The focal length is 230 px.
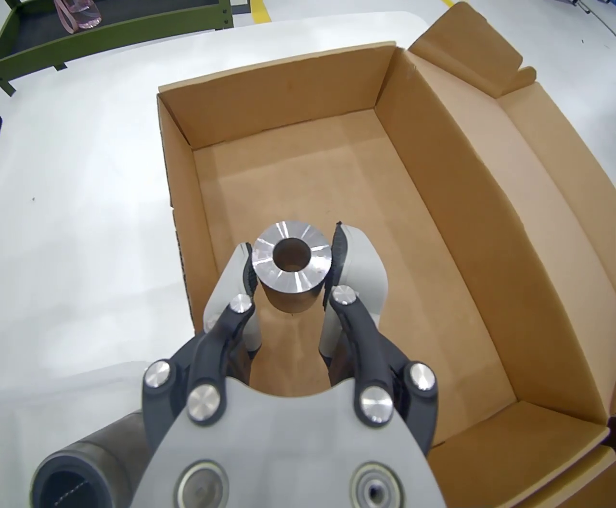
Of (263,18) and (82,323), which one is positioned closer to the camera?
(82,323)

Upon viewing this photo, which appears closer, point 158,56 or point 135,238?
point 135,238

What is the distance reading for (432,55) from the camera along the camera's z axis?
0.203 m

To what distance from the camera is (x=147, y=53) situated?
0.919ft

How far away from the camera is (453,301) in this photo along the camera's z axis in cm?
18.6

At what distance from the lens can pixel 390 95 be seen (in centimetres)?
22.1

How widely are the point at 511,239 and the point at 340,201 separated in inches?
5.20

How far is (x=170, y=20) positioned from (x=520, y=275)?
86.4cm

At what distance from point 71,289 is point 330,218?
0.765 ft

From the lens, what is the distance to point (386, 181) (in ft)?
0.727

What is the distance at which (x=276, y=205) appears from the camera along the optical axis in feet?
0.696

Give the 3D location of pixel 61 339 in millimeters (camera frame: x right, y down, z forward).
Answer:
(-195, 80, 174)

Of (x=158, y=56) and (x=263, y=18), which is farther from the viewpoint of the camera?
(x=263, y=18)

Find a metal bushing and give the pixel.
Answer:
(291, 262)

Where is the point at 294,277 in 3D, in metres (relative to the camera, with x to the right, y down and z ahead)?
(-0.003, 0.015, 0.103)

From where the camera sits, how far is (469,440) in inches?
5.72

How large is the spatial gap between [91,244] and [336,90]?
270mm

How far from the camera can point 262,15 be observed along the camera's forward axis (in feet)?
4.036
